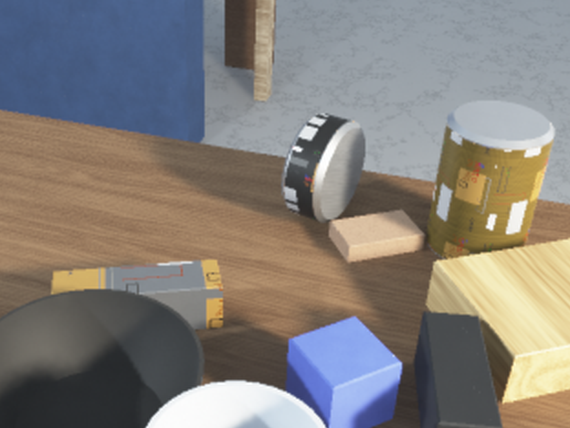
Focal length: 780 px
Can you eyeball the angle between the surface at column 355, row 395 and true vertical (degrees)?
0 deg
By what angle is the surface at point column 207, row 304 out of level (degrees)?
90 deg
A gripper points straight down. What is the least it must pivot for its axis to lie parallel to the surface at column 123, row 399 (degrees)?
90 deg
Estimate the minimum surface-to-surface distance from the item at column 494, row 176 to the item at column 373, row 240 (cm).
0.5 centimetres
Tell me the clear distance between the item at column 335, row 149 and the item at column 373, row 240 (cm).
0.5 centimetres
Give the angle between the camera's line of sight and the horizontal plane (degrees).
32 deg
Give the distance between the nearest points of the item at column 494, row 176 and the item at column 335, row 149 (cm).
6.9 centimetres
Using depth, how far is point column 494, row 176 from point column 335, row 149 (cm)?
11.9 centimetres
